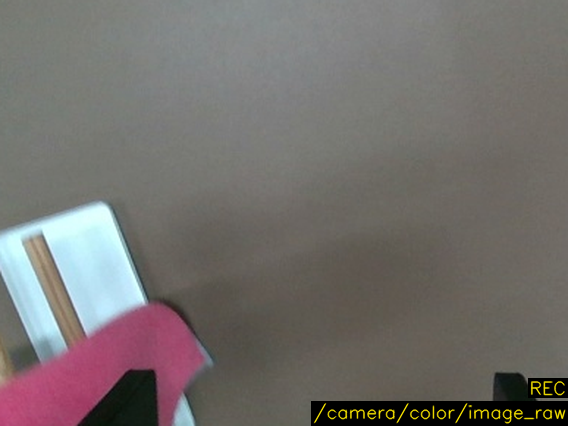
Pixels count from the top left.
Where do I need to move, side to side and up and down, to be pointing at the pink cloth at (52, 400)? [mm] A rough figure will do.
left: 185 millimeters, then down: 101 millimeters
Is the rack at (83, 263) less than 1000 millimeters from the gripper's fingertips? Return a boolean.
true
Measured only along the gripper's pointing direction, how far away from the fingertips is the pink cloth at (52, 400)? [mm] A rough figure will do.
180 millimeters
